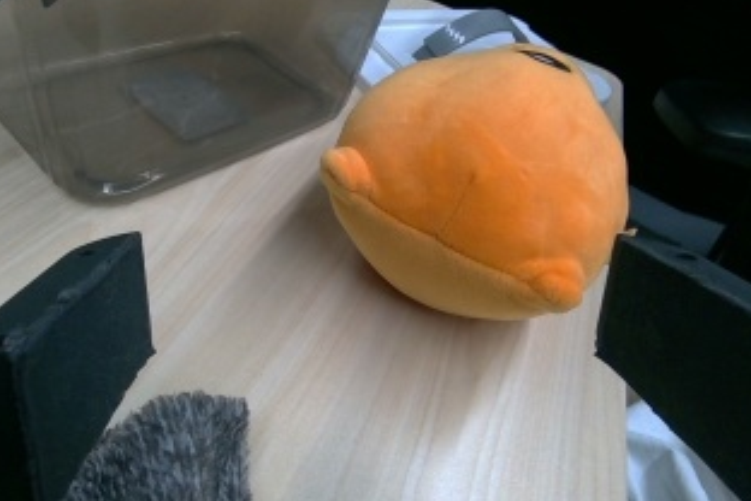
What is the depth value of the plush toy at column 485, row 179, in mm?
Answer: Somewhere near 189 mm.
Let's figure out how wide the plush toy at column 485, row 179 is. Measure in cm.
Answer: Looks like 11.9 cm.
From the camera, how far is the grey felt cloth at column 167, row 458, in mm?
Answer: The camera is 150 mm from the grey felt cloth at column 167, row 458.
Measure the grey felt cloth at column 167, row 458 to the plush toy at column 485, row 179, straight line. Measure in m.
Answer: That's roughly 0.138 m.
